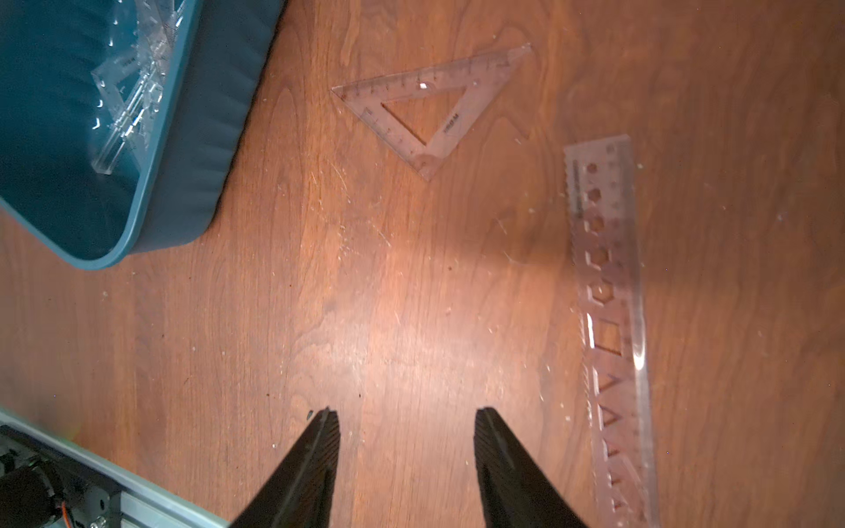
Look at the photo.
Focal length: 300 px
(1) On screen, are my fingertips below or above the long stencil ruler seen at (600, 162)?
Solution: Below.
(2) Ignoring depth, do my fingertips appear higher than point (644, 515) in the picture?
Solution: Yes.
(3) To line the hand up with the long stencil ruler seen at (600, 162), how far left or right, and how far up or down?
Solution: Right 100 mm, up 61 mm.
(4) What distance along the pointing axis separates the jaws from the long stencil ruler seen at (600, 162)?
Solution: 103 mm.
